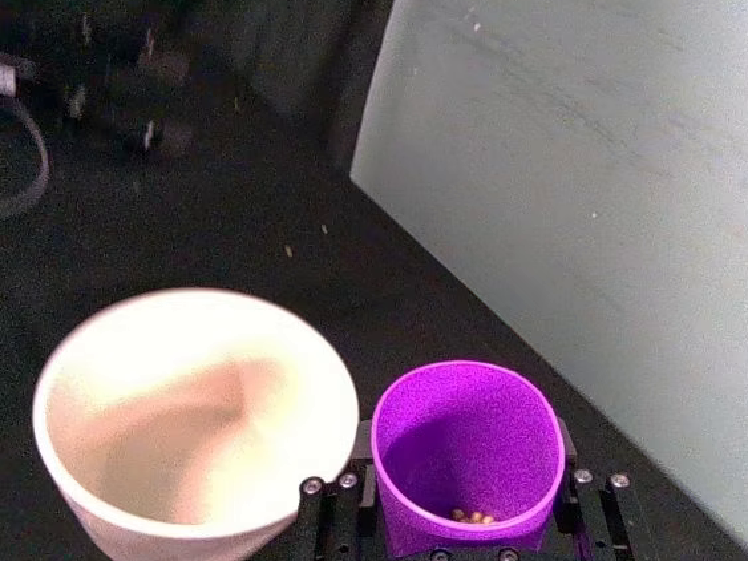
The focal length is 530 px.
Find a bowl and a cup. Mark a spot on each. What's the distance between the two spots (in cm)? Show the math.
Bowl: pixel (128, 523), depth ≈ 17.7 cm
Cup: pixel (465, 439), depth ≈ 16.5 cm
Difference in the image plane ≈ 11.9 cm
Depth difference = 17.7 - 16.5 = 1.2 cm
Straight-line distance = √(difference in the image plane² + depth difference²) = √(11.9² + 1.2²) = 12.0 cm
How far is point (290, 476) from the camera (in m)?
0.276
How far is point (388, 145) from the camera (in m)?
0.985
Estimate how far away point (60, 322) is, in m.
0.320
